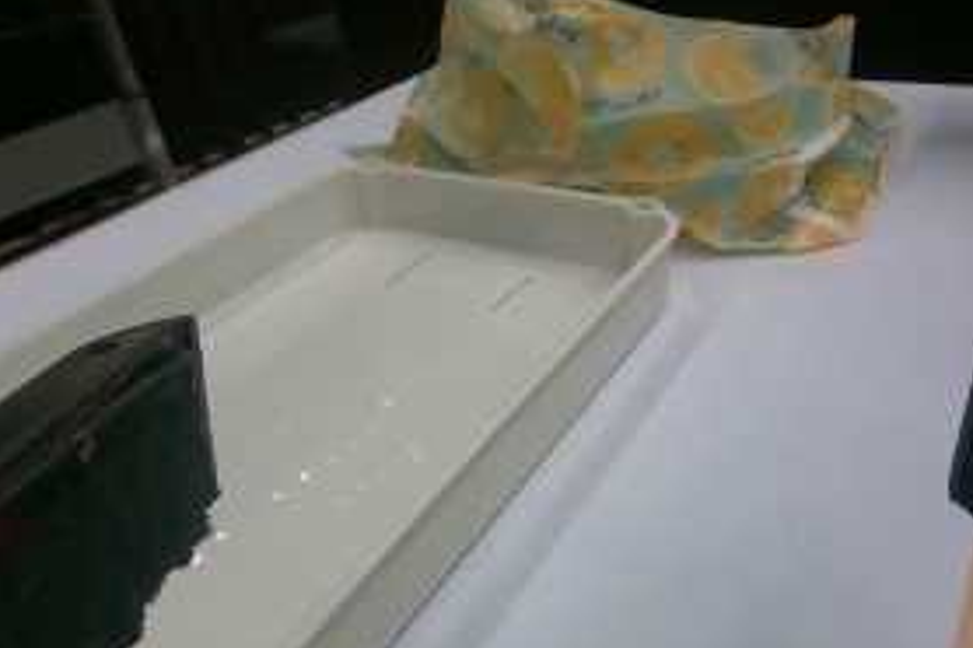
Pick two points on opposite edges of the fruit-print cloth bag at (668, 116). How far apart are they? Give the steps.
Real size ≈ 25.8 cm
Edge pixels: (418, 81), (882, 147)
Apparent size = √((882 - 418)² + (147 - 81)²) = 469 px
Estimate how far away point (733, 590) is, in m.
0.213
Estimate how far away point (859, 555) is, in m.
0.218
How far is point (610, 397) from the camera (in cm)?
29.0
